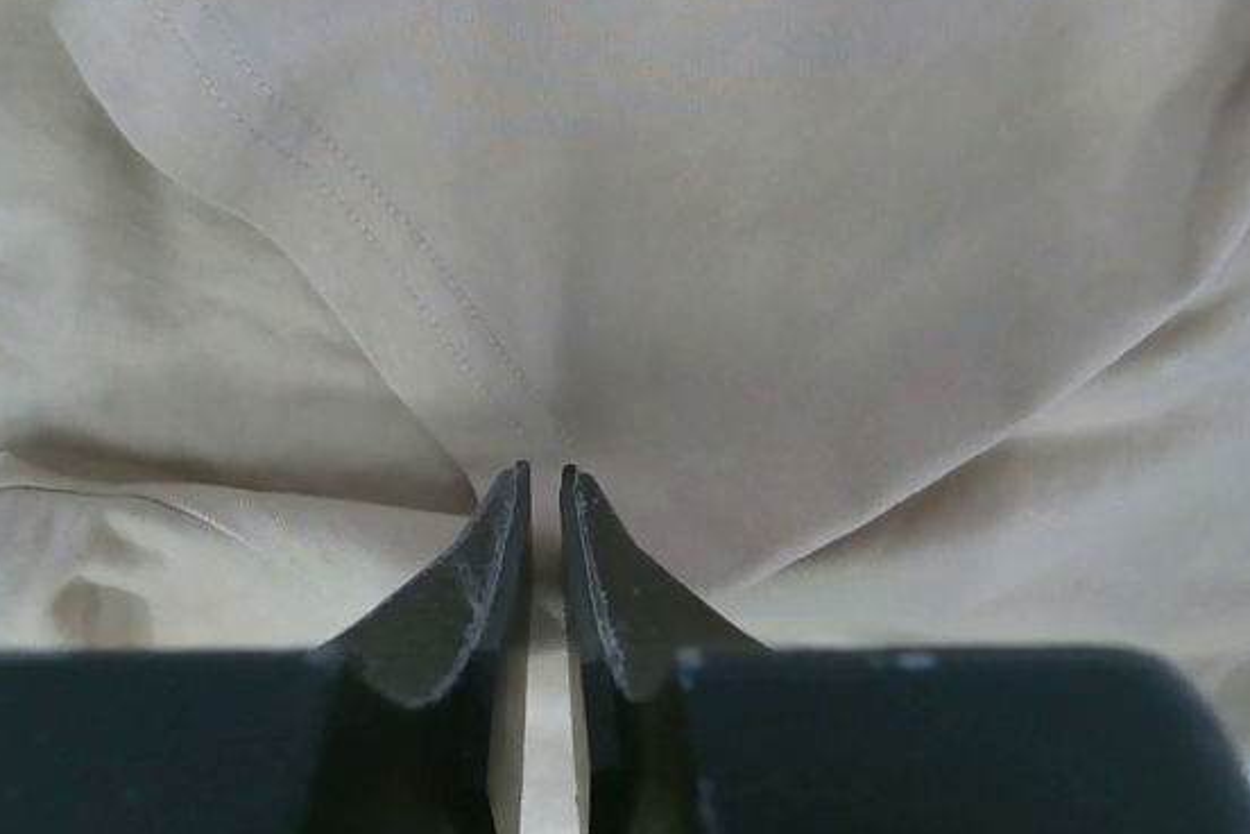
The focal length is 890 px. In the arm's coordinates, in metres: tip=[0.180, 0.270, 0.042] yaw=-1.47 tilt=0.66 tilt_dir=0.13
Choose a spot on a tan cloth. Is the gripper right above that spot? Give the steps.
Tan cloth: at (800, 180)
Where the gripper would land: (549, 446)
Gap right in the picture: about 0.047 m
Gap up in the picture: about 0.051 m
Picture right, in the arm's axes = (cos(yaw), sin(yaw)) = (cos(-1.47), sin(-1.47)) = (0.101, -0.995)
Picture up, in the arm's axes = (-sin(yaw), cos(yaw)) = (0.995, 0.101)
Move = gap right * picture right + gap up * picture up = 0.047 * (0.101, -0.995) + 0.051 * (0.995, 0.101) = (0.055, -0.042) m
Goal = tip + move = (0.180, 0.270) + (0.055, -0.042) = (0.235, 0.228) m
Distance to move = sqrt(0.055^2 + (-0.042)^2) = 0.069 m
Lined up (within 0.02 m)? 0.069 >= 0.02, so no
